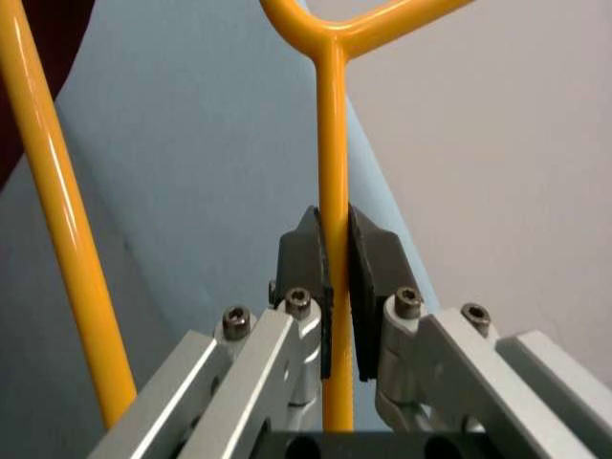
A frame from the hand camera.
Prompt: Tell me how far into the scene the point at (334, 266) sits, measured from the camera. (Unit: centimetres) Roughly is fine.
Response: About 12 cm.

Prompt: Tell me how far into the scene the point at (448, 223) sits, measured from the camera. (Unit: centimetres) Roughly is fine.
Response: About 59 cm.

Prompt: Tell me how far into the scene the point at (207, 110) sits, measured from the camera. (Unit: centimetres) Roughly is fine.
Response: About 47 cm.

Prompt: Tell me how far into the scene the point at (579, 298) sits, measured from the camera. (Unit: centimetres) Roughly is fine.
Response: About 58 cm.

